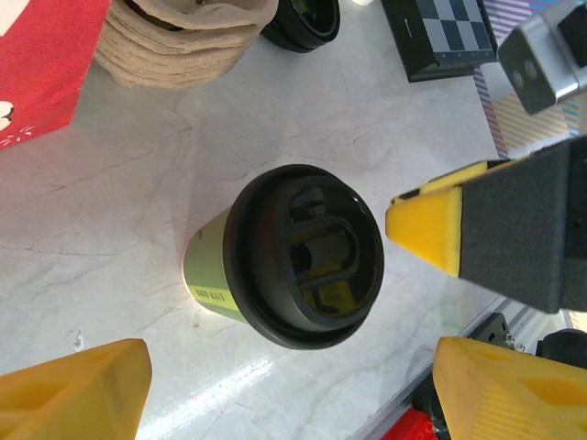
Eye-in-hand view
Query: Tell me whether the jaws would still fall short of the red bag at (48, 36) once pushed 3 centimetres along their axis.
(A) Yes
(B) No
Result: (A)
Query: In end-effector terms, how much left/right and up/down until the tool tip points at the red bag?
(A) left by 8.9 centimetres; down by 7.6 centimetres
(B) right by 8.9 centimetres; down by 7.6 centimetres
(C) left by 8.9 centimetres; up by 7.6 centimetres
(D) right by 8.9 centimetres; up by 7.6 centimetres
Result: (C)
